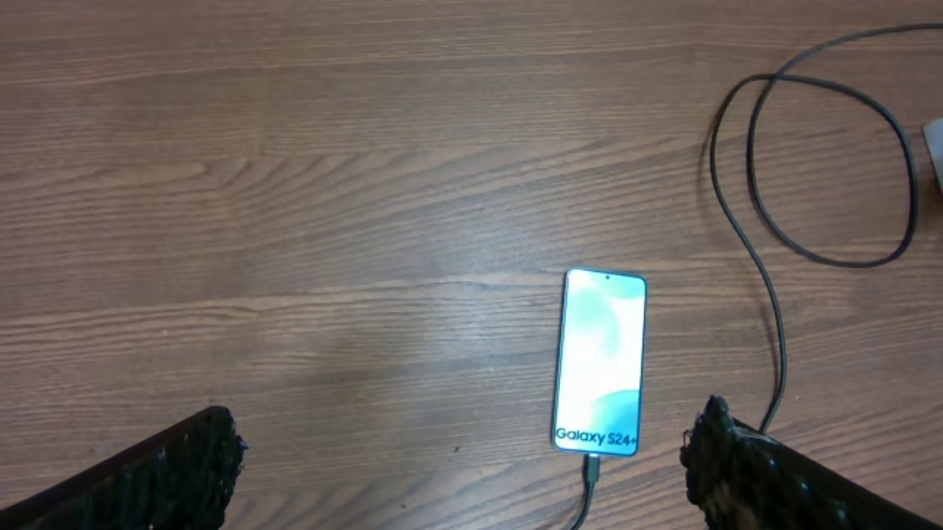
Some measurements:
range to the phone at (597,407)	413 mm
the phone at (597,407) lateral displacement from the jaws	108 mm to the right
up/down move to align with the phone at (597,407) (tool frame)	219 mm down
